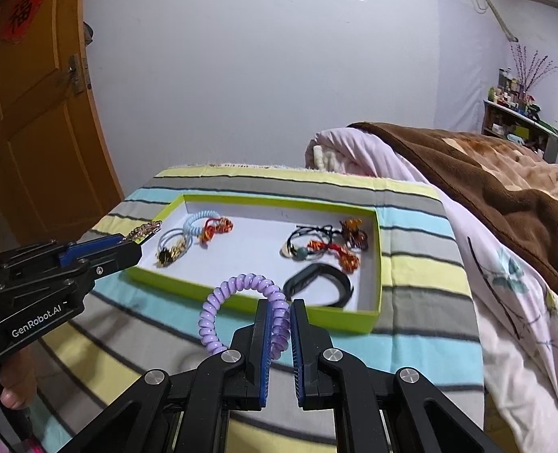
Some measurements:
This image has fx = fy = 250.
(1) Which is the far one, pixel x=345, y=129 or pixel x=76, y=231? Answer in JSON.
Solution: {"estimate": "pixel x=76, y=231"}
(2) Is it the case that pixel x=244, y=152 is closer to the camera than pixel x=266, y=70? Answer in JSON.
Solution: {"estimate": false}
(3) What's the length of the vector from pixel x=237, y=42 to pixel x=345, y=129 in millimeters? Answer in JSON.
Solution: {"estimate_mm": 821}
